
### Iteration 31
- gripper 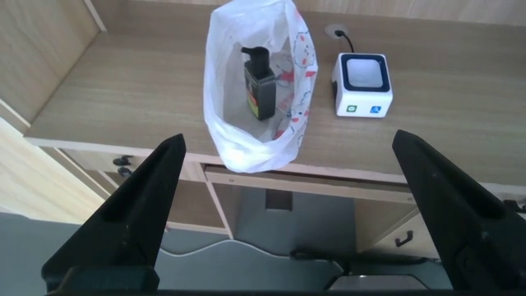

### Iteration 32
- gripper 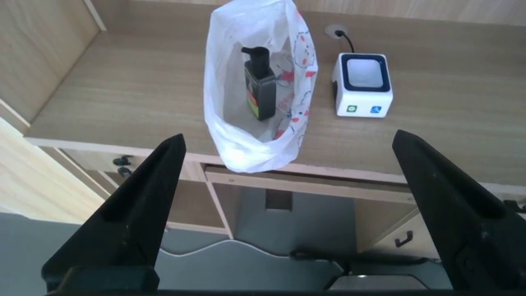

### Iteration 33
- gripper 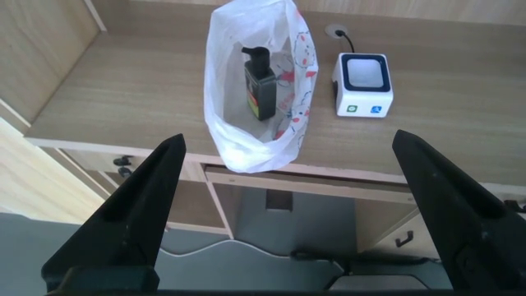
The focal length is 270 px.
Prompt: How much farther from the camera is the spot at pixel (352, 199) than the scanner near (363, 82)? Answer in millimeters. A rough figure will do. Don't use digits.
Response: Six hundred ninety-seven millimetres

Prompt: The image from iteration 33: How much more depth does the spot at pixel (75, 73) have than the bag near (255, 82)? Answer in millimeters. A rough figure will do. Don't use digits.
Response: One hundred forty-four millimetres

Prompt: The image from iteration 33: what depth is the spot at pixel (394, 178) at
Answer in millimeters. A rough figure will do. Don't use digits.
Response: Four hundred seventy-one millimetres

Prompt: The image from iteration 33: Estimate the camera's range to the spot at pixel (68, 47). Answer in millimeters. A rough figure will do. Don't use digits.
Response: Five hundred ninety-three millimetres

